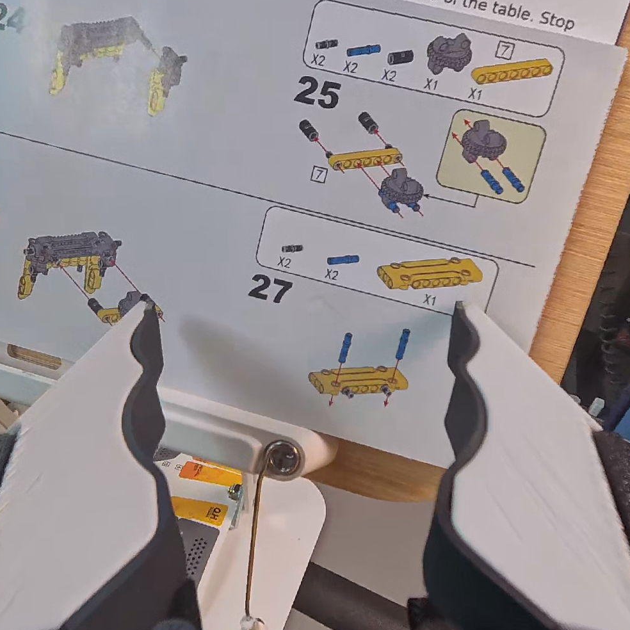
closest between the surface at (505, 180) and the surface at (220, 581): the surface at (505, 180)
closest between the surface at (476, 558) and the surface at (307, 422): the surface at (476, 558)
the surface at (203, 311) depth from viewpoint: 16.0cm
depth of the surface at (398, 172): 15.4cm
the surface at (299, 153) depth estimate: 15.7cm
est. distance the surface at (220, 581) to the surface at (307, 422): 17.4cm
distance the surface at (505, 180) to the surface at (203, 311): 9.7cm
